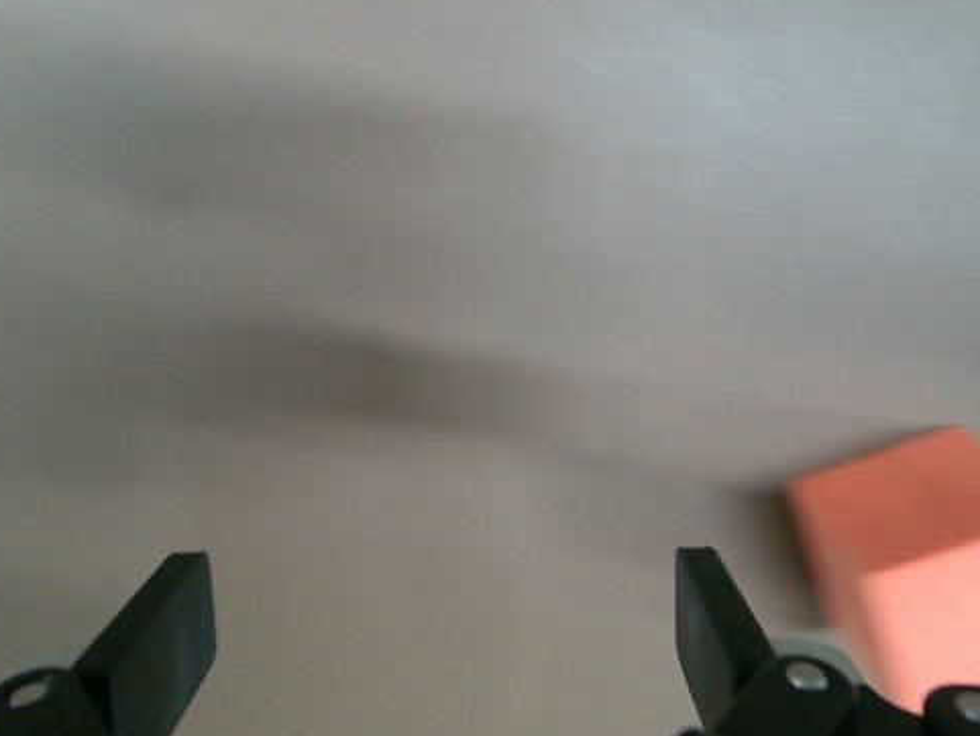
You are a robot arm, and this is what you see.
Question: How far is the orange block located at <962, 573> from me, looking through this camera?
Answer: roughly 21.1 cm

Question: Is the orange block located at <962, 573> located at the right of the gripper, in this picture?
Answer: yes

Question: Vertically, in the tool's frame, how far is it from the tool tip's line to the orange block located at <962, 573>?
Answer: 2.7 cm down

